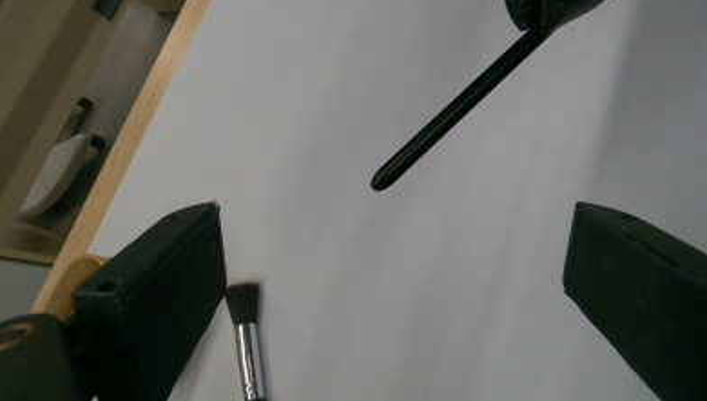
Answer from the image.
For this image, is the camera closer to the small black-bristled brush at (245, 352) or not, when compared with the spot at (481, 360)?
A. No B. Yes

A

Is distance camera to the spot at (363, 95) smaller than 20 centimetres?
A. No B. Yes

A

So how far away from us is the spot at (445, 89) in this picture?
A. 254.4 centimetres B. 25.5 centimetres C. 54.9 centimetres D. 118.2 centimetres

B

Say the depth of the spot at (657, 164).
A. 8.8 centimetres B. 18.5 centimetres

B

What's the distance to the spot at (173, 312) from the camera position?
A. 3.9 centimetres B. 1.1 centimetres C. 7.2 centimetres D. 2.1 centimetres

C

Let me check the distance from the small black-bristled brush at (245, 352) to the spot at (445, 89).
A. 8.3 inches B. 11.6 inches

A

